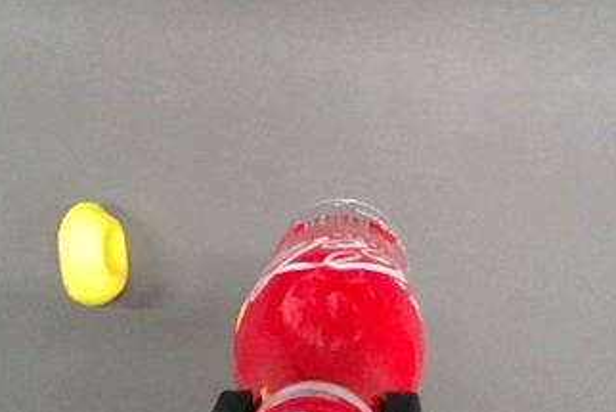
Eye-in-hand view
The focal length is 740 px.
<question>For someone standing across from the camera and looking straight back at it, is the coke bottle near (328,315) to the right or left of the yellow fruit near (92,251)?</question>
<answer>Left</answer>
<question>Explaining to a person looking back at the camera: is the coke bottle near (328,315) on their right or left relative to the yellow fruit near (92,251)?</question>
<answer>Left</answer>
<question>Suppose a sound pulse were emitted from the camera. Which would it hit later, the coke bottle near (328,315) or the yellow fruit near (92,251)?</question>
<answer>The yellow fruit</answer>
